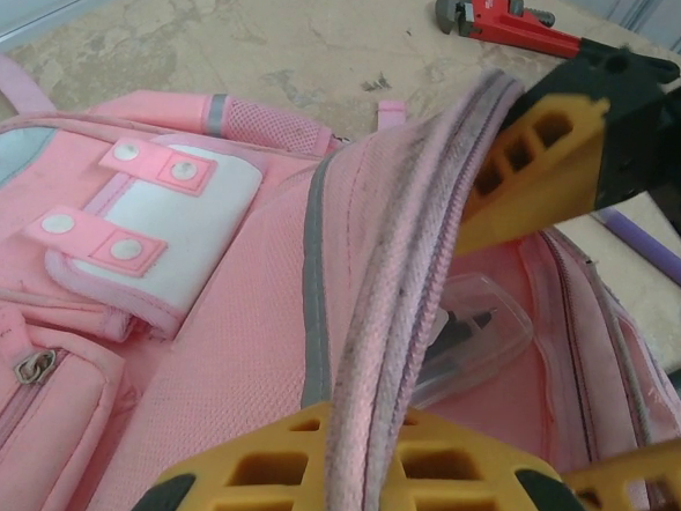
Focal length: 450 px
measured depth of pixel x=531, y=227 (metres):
0.165
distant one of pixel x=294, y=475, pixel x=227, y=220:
pixel x=227, y=220
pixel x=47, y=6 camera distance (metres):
0.439
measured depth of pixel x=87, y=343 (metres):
0.215
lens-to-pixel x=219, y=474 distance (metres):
0.065
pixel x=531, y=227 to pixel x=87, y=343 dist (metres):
0.204
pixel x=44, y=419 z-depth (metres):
0.199
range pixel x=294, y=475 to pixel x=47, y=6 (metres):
0.537
